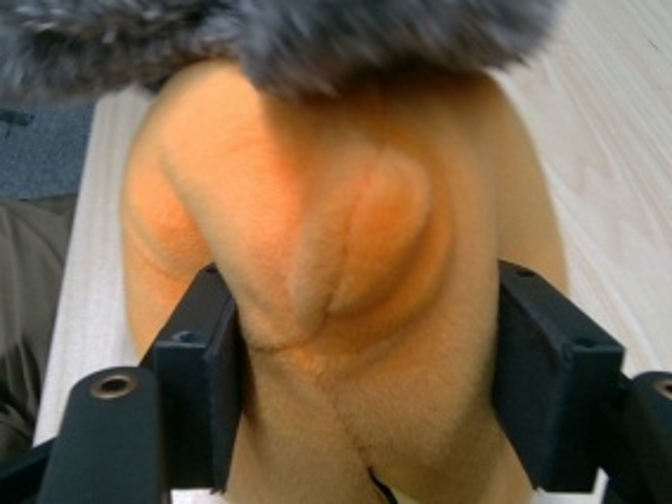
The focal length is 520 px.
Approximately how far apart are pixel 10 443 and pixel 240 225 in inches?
10.78

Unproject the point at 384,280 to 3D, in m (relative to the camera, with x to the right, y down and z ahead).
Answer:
(0.007, 0.004, 0.074)

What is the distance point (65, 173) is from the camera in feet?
3.621

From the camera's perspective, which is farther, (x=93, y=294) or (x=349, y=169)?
(x=93, y=294)

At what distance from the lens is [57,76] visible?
101mm

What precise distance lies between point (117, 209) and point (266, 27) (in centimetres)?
16.8

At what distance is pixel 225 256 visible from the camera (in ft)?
0.254

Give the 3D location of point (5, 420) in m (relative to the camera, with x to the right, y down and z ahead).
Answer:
(-0.183, 0.093, 0.273)

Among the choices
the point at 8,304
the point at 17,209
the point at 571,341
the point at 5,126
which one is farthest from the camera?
the point at 5,126

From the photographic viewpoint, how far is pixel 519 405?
8.1cm

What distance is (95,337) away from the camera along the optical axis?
188 millimetres

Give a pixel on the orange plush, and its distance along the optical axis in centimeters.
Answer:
(344, 233), 7.2 centimeters

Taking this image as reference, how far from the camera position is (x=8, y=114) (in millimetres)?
1198

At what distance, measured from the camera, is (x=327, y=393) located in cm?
7.9

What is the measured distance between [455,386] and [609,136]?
0.831ft

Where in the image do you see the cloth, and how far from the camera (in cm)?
(261, 20), 8.2 cm

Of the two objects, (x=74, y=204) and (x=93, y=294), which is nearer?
(x=93, y=294)

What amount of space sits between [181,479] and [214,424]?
0.010 meters

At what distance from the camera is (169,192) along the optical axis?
0.343ft
